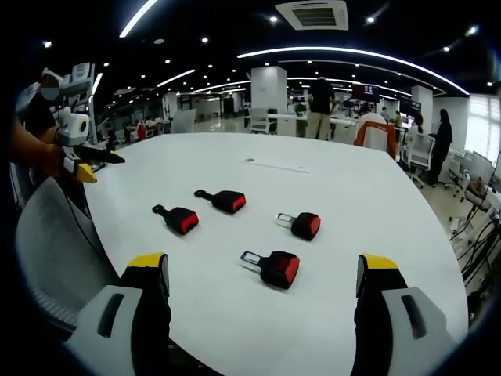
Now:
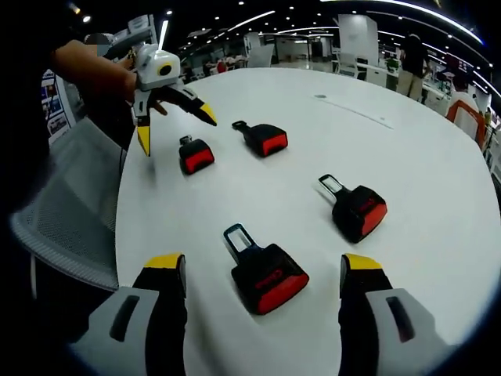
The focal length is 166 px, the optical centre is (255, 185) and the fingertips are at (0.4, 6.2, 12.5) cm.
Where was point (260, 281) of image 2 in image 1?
[280, 265]
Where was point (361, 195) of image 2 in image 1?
[303, 216]
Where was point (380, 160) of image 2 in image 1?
[307, 196]
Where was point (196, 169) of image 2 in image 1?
[188, 230]
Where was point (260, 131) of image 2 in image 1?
[225, 197]
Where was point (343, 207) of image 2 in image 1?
[296, 224]
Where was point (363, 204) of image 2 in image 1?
[307, 219]
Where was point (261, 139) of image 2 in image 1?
[230, 201]
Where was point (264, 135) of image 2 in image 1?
[230, 199]
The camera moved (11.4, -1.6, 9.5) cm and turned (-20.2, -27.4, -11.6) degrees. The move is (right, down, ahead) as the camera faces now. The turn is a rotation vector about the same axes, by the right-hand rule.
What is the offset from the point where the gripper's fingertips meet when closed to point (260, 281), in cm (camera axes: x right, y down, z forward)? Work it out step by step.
In image 1: (280, 265)
Lens distortion: large, but it mostly cancels out here
Corrected for the turn = (280, 265) rotated by (20.2, 27.4, 11.6) degrees = (353, 220)
Parallax in x = 353 - 260 = 93 px
Pixels from centre = 353 - 255 = 98 px
Depth = (focal length * move right - pixels from centre * move ahead) / parallax = (166 * 11.4 - 98 * 9.5) / 93 = (1892.4 - 931) / 93 = 961.4 / 93 = 10.3 cm
Right of the camera ≈ 0.4 cm
Down from the camera ≈ 6.8 cm
From the fingertips = (right, down, depth) - fingertips = (0.4, 6.8, 10.3) - (0.4, 6.2, 12.5) = (0.0, 0.6, -2.2) cm
Between the fingers? yes
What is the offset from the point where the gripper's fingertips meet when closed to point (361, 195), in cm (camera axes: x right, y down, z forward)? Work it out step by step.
In image 1: (303, 216)
Lens distortion: too large to triangulate
Estimated depth ≈ 14.4 cm
Right of the camera ≈ 10.7 cm
Down from the camera ≈ 1.0 cm
From the fingertips = (right, down, depth) - fingertips = (10.7, 1.0, 14.4) - (0.4, 6.2, 12.5) = (10.3, -5.2, 1.9) cm
Between the fingers? no
